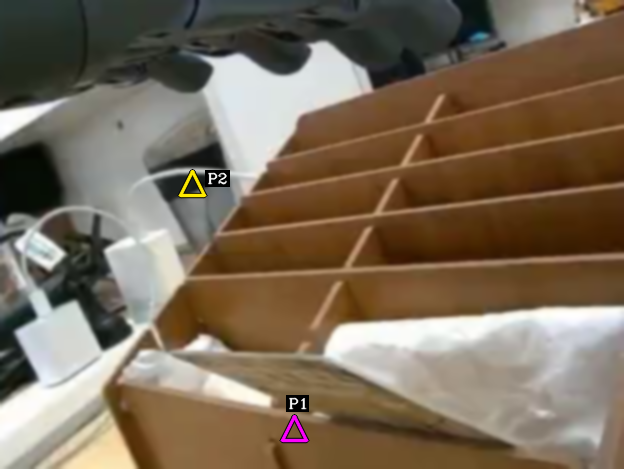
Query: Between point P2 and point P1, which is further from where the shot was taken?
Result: Point P2
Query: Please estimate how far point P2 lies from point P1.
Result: 532 millimeters
